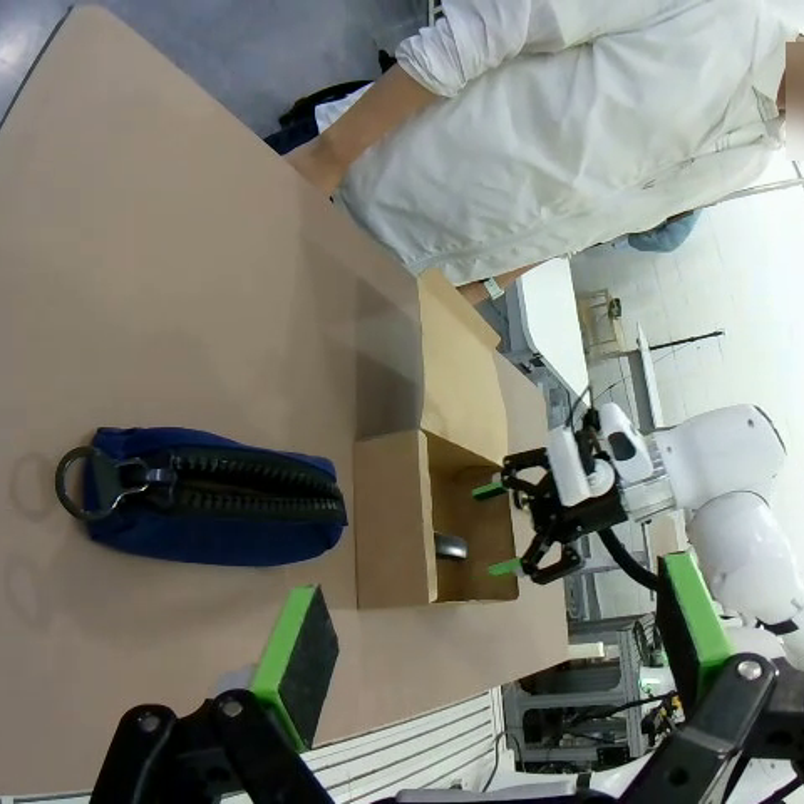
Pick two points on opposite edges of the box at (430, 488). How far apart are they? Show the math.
Real size ≈ 39.5 cm
Edge pixels: (418, 281), (438, 602)
Size in pixels = √((438 - 418)² + (602 - 281)²) = 322 px
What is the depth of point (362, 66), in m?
2.498
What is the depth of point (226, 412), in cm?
47.9
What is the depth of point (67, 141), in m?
0.345
